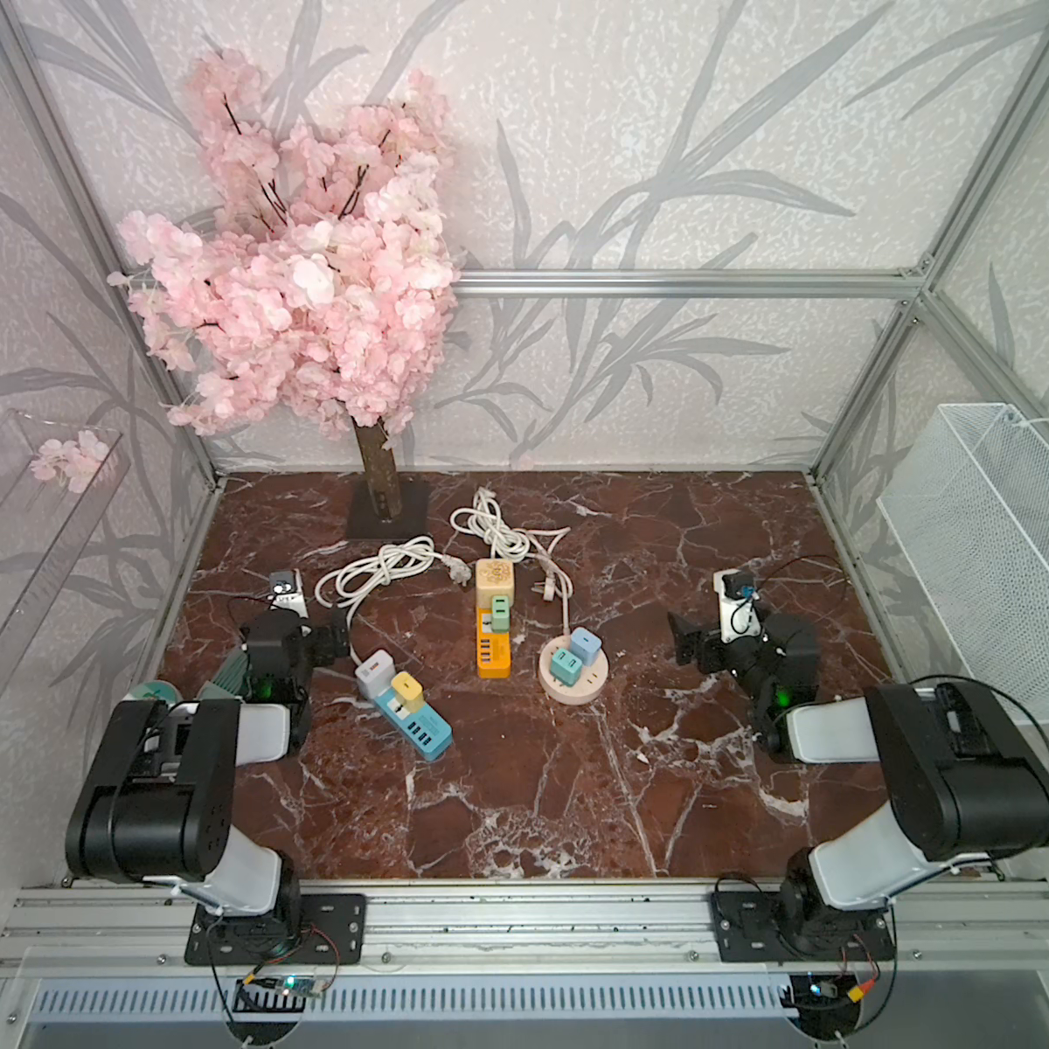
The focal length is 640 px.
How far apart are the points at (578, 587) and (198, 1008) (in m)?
0.727
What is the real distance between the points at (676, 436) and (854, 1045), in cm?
90.1
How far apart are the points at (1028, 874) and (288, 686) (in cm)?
94.7
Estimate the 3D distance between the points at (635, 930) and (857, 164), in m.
1.018
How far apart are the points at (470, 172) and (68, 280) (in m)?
0.559
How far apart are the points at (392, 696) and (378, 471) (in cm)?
36.8
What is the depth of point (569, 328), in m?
1.047
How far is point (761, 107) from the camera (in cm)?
81.0
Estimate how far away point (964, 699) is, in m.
0.514
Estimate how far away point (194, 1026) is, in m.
0.698
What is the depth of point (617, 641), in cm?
100.2
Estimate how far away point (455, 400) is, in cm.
115.9
